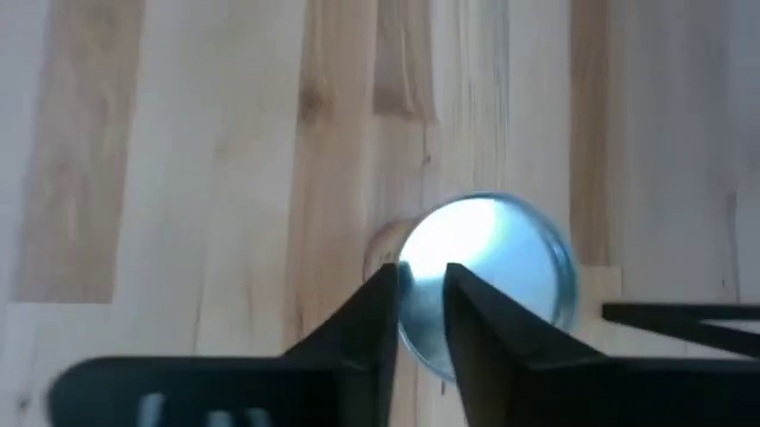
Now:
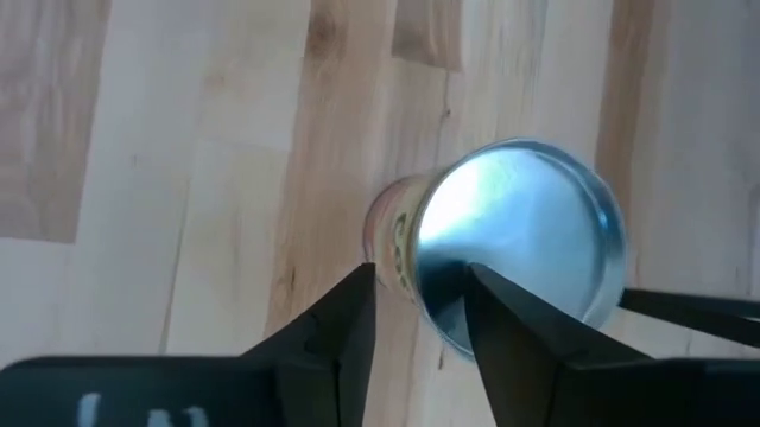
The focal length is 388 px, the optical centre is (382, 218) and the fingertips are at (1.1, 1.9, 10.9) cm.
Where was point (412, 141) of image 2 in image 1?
[398, 186]
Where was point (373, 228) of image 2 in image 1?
[369, 267]
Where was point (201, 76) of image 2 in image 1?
[211, 148]
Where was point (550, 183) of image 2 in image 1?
[514, 229]
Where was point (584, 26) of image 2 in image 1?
[546, 74]
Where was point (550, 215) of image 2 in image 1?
[516, 255]
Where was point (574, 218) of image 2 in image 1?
[536, 258]
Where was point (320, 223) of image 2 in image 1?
[322, 267]
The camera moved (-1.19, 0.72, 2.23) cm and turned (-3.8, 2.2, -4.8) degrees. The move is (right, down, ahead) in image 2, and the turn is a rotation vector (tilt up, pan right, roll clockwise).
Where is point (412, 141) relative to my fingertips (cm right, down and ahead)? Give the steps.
Match in image 1: (398, 186)
Lens distortion: small
Without the rotation = (398, 186) rotated by (3.8, -2.2, 4.8) degrees = (387, 161)
Disparity in x = 387 - 412 = -25 px
Pixels from centre = 387 - 382 = 5 px
Depth = (focal length × move right - pixels from centre × move ahead) / disparity = (388 × (-1.19) - 5 × 2.23) / (-25) = (-461.72 - 11.15) / (-25) = -472.87 / (-25) = 18.9 cm
Right of the camera = (x - centre x) × depth / focal length = (412 - 382) × 18.9 / 388 = 1.5 cm
Down from the camera = (y - centre y) × depth / focal length = (141 - 218) × 18.9 / 388 = -3.8 cm
From the fingertips = (right, down, depth) - fingertips = (1.5, -3.8, 18.9) - (1.1, 1.9, 10.9) = (0.4, -5.7, 8.0) cm
If I closed now, would that point be between the fingertips? no
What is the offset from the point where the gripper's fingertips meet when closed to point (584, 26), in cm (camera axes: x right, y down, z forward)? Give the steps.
Match in image 1: (546, 74)
Lens distortion: small
Without the rotation = (546, 74) rotated by (3.8, -2.2, 4.8) degrees = (545, 61)
Disparity in x = 545 - 584 = -39 px
Pixels from centre = 545 - 382 = 163 px
Depth = (focal length × move right - pixels from centre × move ahead) / disparity = (388 × (-1.19) - 163 × 2.23) / (-39) = (-461.72 - 363.49) / (-39) = -825.21 / (-39) = 21.2 cm
Right of the camera ≈ 11.2 cm
Down from the camera ≈ -10.6 cm
From the fingertips = (right, down, depth) - fingertips = (11.2, -10.6, 21.2) - (1.1, 1.9, 10.9) = (10.1, -12.5, 10.3) cm
If I closed now, would that point be between the fingertips? no
